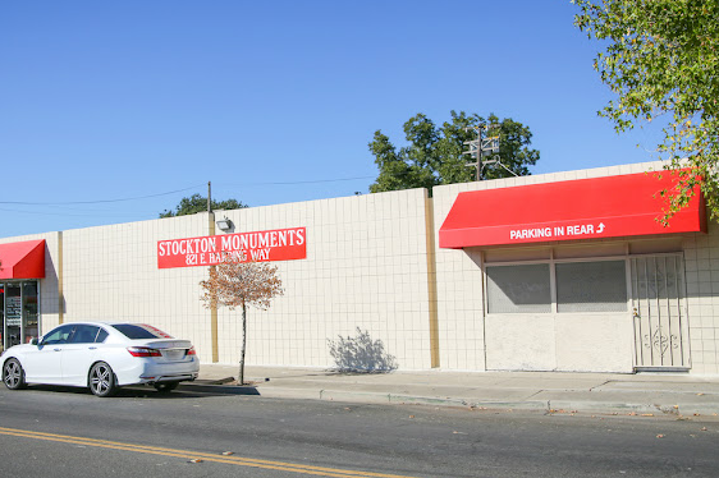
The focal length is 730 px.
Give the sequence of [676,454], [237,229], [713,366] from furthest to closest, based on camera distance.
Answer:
[237,229]
[713,366]
[676,454]

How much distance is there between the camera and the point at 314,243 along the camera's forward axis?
18.6 metres

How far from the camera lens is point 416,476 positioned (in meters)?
7.42

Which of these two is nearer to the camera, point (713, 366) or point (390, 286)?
point (713, 366)

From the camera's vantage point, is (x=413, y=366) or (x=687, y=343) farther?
(x=413, y=366)

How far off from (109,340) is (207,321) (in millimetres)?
6434

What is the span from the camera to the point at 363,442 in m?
9.26

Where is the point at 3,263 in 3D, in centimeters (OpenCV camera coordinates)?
(-1232, 87, 2444)

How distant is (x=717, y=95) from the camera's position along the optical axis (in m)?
11.0

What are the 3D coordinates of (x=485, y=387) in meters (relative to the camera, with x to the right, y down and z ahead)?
(2.34, 2.78, 13.77)

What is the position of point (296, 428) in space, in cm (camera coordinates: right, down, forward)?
(-91, 272, 1039)

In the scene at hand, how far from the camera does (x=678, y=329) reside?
1435 centimetres

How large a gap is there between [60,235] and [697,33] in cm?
2067

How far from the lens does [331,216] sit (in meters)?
18.3

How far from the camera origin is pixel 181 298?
837 inches

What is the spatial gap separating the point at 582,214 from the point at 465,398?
4291 millimetres

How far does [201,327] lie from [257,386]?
19.9ft

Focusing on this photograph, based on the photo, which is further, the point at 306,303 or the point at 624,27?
the point at 306,303

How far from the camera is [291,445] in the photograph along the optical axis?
9.09m

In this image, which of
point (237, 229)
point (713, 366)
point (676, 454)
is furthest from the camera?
point (237, 229)

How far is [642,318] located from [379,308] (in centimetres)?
584

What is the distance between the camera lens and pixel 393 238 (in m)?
17.3

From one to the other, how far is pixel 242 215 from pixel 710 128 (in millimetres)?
12488
